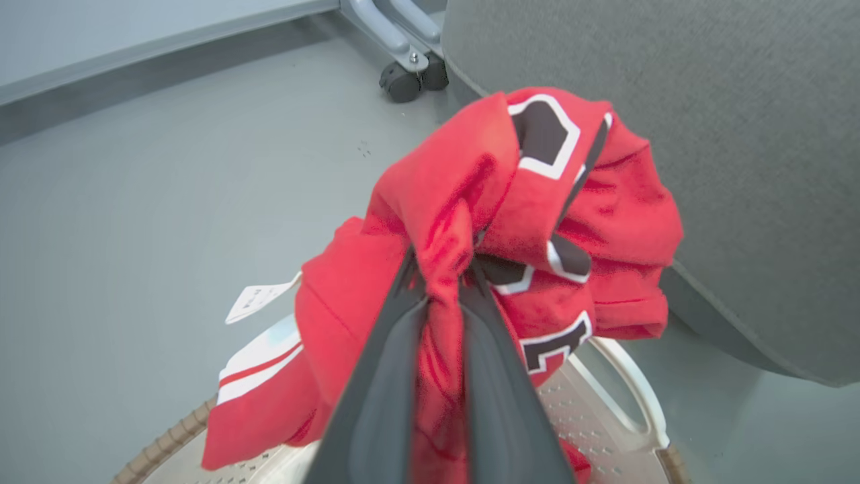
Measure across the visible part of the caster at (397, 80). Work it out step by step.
Physical size ≈ 6.3 cm
Edge pixels: (385, 68), (415, 98)
Apparent size = √((415 − 385)² + (98 − 68)²) = 42 px
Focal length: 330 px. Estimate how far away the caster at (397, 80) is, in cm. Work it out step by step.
Depth = focal length × physical size ÷ apparent size = 330 × 6.3 ÷ 42 = 49.5 cm
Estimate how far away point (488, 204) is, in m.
0.082
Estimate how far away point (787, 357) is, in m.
0.269
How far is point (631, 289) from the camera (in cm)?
12.3
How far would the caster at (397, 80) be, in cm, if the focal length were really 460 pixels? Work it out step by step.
Depth = focal length × physical size ÷ apparent size = 460 × 6.3 ÷ 42 = 69.0 cm
